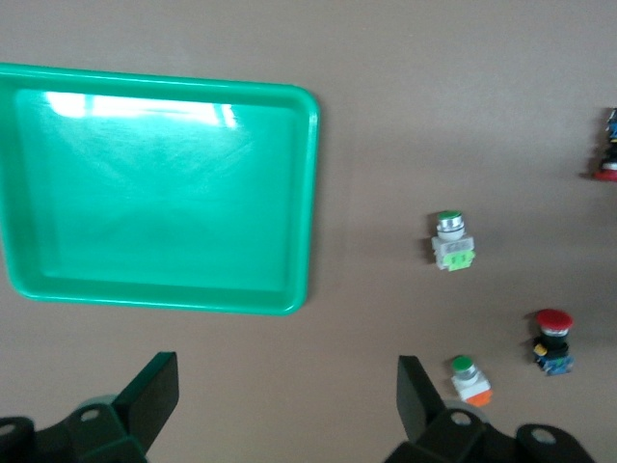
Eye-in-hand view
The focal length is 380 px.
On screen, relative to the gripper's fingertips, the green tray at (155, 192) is higher.
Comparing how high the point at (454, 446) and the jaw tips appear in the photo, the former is lower.
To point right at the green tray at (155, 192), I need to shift 164 mm left and 88 mm up.
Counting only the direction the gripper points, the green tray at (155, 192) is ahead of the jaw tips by 260 mm.
